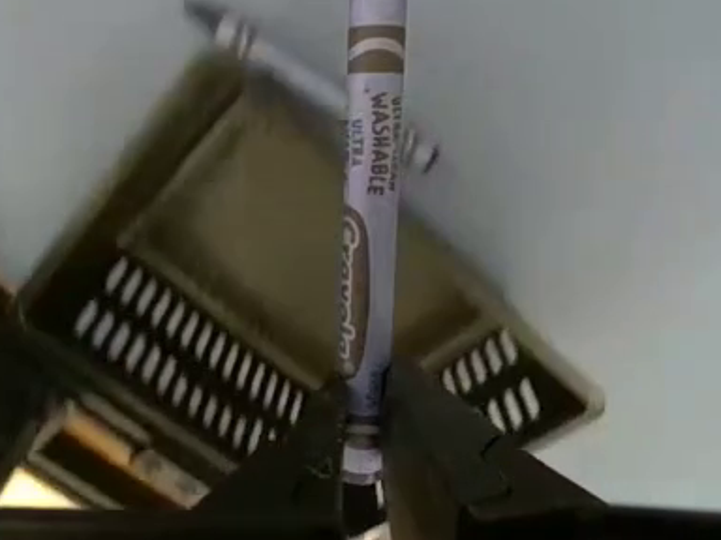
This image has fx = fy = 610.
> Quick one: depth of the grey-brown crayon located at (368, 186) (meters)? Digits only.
0.091
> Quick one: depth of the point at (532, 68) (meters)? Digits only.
0.197
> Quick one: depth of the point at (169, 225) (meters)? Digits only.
0.217
